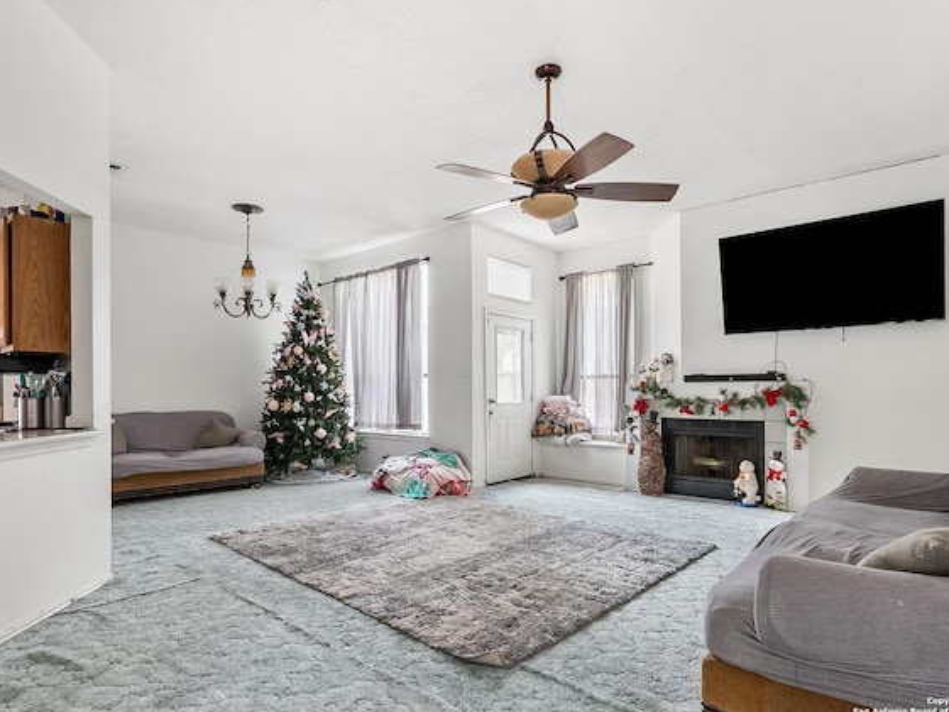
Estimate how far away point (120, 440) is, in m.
5.81
